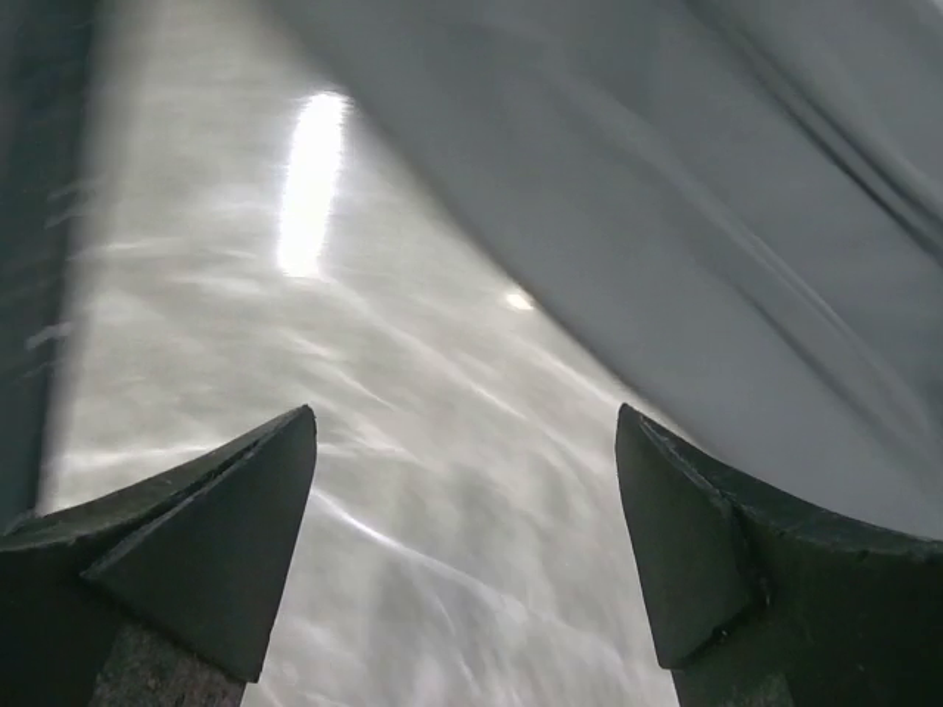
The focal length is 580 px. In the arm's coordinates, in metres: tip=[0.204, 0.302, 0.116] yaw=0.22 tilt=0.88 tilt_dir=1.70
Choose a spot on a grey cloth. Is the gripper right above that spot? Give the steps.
Grey cloth: pixel (702, 177)
Spot straight below the gripper: (445, 392)
Error right in the picture ≈ 0.115 m
Error up in the picture ≈ 0.097 m
Picture right, in the arm's axes = (cos(yaw), sin(yaw)) = (cos(0.22), sin(0.22)) = (0.976, 0.218)
Picture up, in the arm's axes = (-sin(yaw), cos(yaw)) = (-0.218, 0.976)
Move = error right × picture right + error up × picture up = 0.115 × (0.976, 0.218) + 0.097 × (-0.218, 0.976) = (0.091, 0.120) m
Goal = tip + move = (0.204, 0.302) + (0.091, 0.120) = (0.295, 0.422) m
Distance to move = √(0.091² + 0.120²) = 0.151 m
Lined up (within 0.02 m)? 0.151 ≥ 0.02, so no
